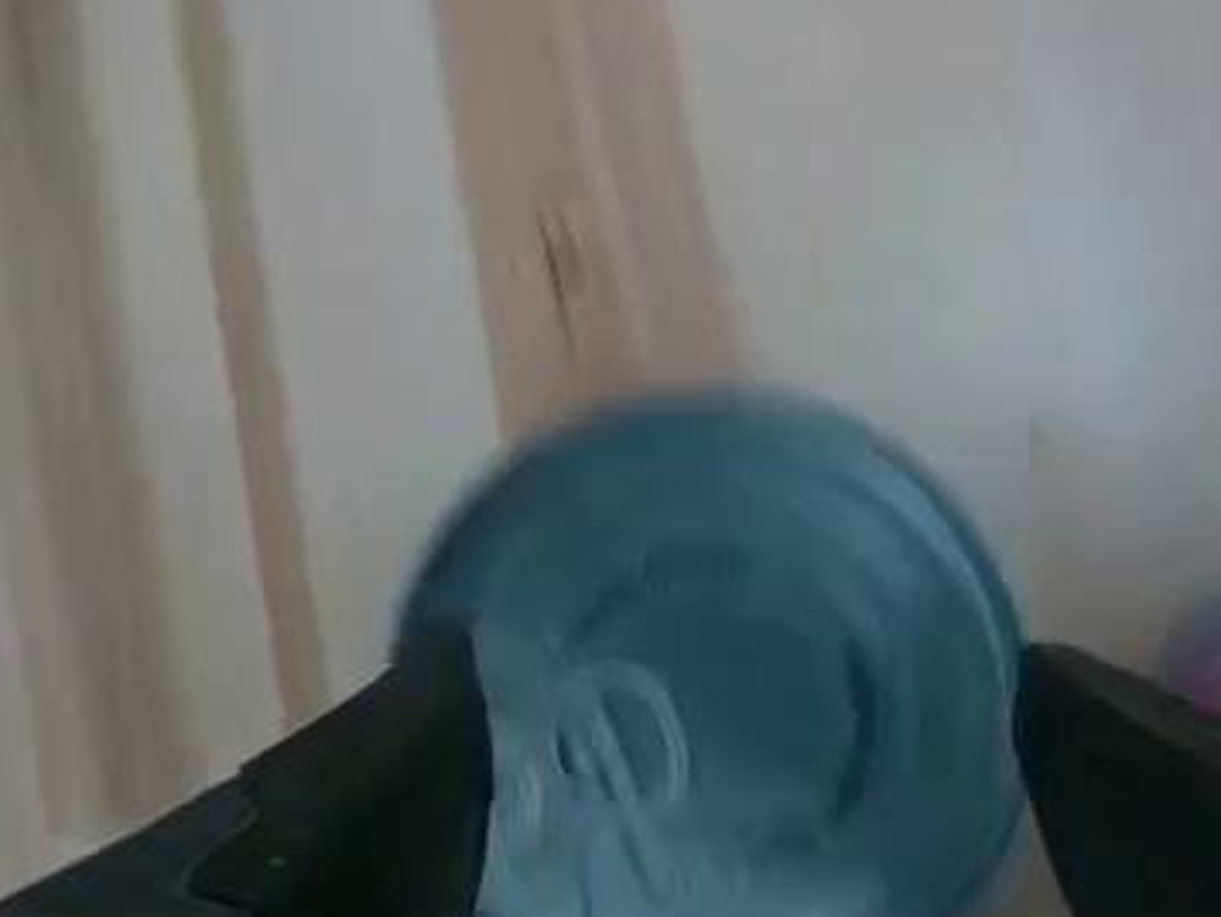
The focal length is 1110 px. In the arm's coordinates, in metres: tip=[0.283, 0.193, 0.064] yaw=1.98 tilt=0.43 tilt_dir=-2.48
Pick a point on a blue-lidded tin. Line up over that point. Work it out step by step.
Blue-lidded tin: pixel (713, 686)
Where the gripper would land: (779, 656)
Error right in the image ~ -0.008 m
Error up in the image ~ -0.004 m
Image right, in the arm's axes = (cos(yaw), sin(yaw)) = (cos(1.98), sin(1.98)) = (-0.398, 0.917)
Image up, in the arm's axes = (-sin(yaw), cos(yaw)) = (-0.917, -0.398)
Move = error right * image right + error up * image up = -0.008 * (-0.398, 0.917) + (-0.004) * (-0.917, -0.398) = (0.007, -0.006) m
Target = tip + move = (0.283, 0.193) + (0.007, -0.006) = (0.290, 0.187) m
Distance to move = sqrt(0.007**2 + (-0.006)**2) = 0.009 m
Lined up to begin with (within 0.02 m)? 0.009 < 0.02, so yes
